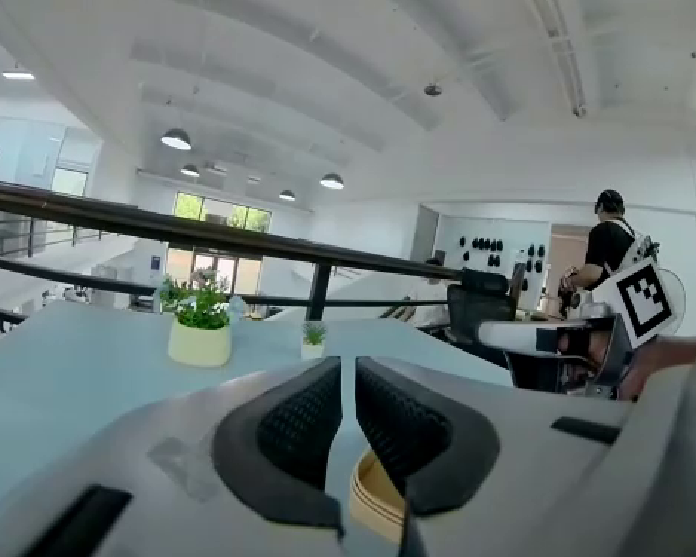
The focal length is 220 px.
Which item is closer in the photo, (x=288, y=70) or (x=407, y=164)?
(x=288, y=70)

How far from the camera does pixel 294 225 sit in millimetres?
6398

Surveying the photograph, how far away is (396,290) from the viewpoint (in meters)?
3.30

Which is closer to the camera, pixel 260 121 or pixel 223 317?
pixel 223 317

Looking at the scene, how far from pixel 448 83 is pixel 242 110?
3895mm

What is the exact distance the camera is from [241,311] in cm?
39.2

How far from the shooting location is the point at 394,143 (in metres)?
4.43

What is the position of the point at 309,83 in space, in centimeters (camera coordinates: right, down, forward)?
(-65.2, -327.9, 294.1)

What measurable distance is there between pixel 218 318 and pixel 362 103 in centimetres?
435.7

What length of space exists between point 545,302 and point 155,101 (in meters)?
8.98

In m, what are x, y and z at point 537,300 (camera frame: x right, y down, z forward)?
(3.835, 0.558, 3.818)

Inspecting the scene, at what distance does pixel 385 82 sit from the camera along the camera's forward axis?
275.2cm

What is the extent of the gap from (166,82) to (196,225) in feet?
15.48

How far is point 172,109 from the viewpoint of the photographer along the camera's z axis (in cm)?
311.4

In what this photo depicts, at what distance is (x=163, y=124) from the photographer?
355.4 centimetres

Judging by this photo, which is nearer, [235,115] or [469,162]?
[469,162]

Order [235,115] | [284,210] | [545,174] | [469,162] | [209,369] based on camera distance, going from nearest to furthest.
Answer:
1. [209,369]
2. [545,174]
3. [469,162]
4. [235,115]
5. [284,210]

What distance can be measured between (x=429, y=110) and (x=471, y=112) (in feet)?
2.37

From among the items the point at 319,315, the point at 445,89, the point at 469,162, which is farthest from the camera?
the point at 469,162

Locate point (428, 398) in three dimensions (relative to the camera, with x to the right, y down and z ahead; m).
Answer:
(0.027, 0.042, 0.072)

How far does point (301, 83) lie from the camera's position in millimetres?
2948

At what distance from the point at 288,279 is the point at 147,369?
6.07 meters

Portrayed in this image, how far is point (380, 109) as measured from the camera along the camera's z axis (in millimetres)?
3368
